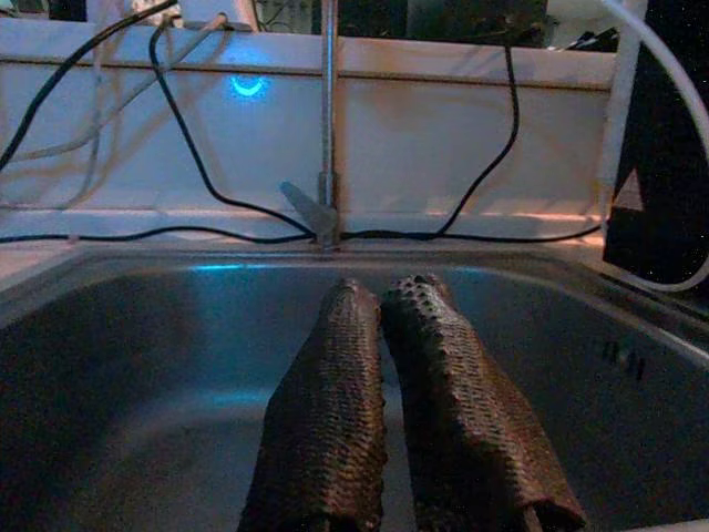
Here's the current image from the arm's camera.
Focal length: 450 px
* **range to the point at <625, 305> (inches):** 14.5
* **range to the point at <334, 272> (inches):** 19.8
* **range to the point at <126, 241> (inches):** 20.5
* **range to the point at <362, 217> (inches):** 22.7
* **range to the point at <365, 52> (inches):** 18.7
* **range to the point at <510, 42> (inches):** 20.2
